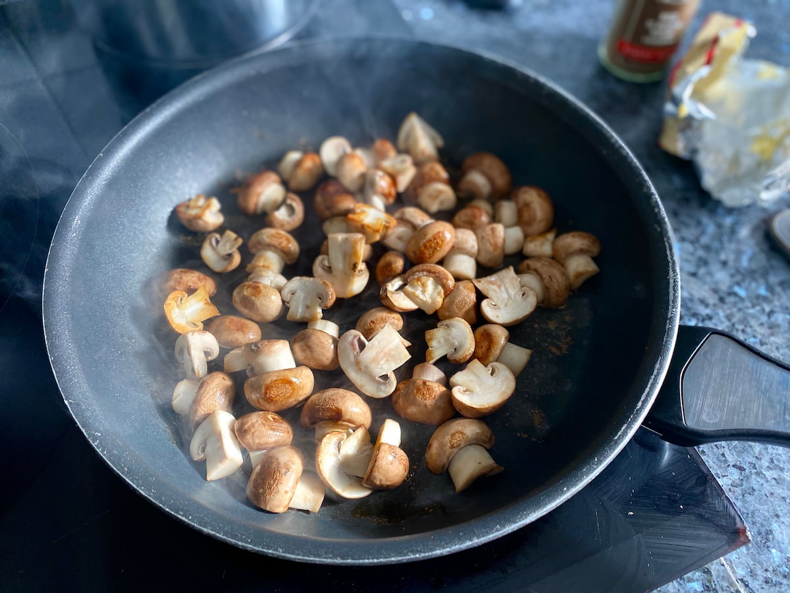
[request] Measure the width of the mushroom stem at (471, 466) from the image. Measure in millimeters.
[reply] The estimated width of the mushroom stem at (471, 466) is 15 millimeters.
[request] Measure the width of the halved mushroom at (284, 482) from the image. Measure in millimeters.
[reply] The estimated width of the halved mushroom at (284, 482) is 30 millimeters.
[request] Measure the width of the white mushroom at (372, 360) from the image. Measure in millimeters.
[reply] The estimated width of the white mushroom at (372, 360) is 31 millimeters.
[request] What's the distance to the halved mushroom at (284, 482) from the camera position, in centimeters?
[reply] Seen from the camera, the halved mushroom at (284, 482) lies at a depth of 31.8 centimeters.
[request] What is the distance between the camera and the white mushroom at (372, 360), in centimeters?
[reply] From the lens, the white mushroom at (372, 360) is about 35.3 centimeters away.
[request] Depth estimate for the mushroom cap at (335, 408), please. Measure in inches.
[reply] In camera coordinates, the mushroom cap at (335, 408) has a depth of 13.2 inches.
